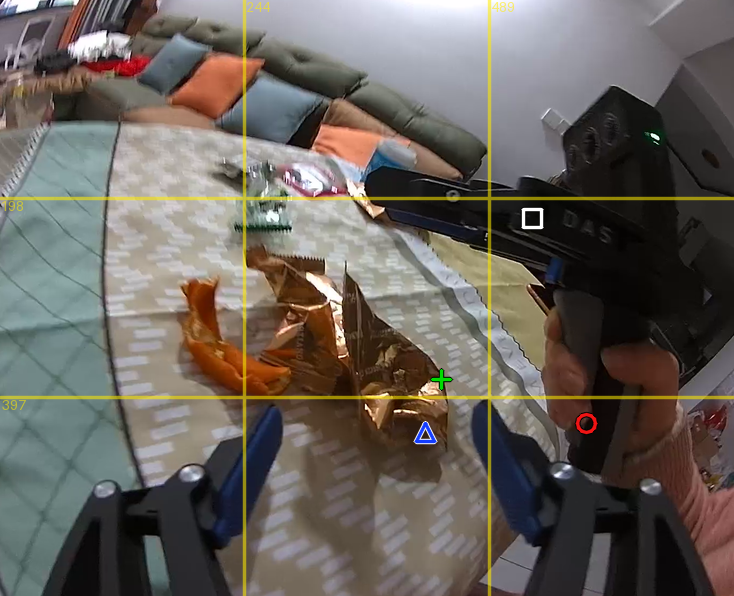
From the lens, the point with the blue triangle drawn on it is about 15 cm away.
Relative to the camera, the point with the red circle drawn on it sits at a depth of 12 cm.
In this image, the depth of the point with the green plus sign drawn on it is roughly 15 cm.
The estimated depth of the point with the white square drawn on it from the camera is 9 cm.
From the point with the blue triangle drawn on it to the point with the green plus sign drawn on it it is 3 cm.
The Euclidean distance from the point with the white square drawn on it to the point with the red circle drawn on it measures 10 cm.
